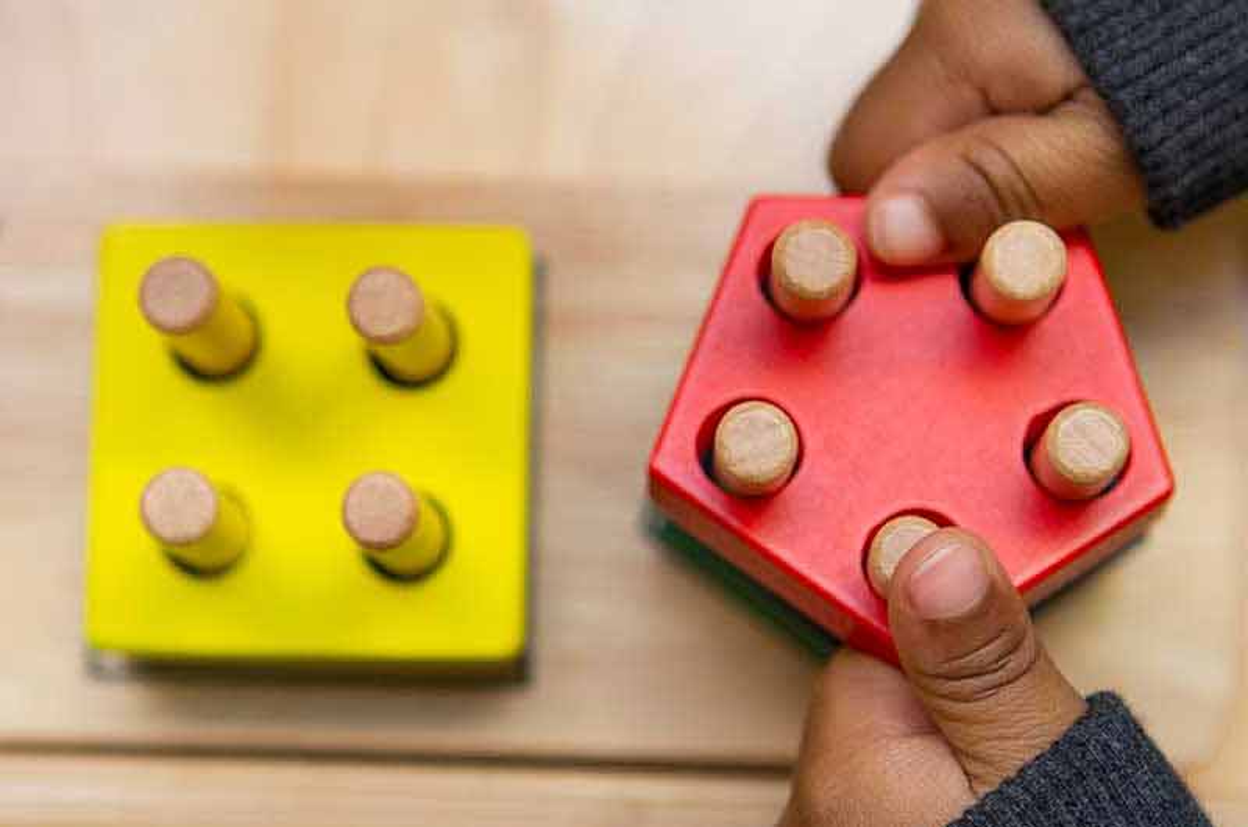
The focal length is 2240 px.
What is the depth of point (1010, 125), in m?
0.302
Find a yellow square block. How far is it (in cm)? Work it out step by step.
Position in the image: (314, 450)
Opposite edges: (86, 634), (529, 278)
Apparent size = sqrt((529 - 86)^2 + (634 - 278)^2) = 568 px
Real size: about 7.7 cm
Distance from the camera = focal length * real size / apparent size = 2240 * 7.7 / 568 = 30.4 cm
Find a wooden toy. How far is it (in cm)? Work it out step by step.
Position in the image: (902, 426)
Opposite edges: (668, 412), (1159, 440)
Apparent size = sqrt((1159 - 668)^2 + (440 - 412)^2) = 492 px
Real size: about 6.4 cm
Distance from the camera = focal length * real size / apparent size = 2240 * 6.4 / 492 = 29.1 cm
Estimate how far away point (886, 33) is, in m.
0.327
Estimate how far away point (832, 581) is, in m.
0.286
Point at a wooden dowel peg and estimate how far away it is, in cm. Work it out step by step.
Position in the image: (197, 317)
Opposite edges: (150, 267), (242, 365)
Apparent size = sqrt((242 - 150)^2 + (365 - 267)^2) = 134 px
Real size: about 1.7 cm
Distance from the camera = focal length * real size / apparent size = 2240 * 1.7 / 134 = 28.4 cm
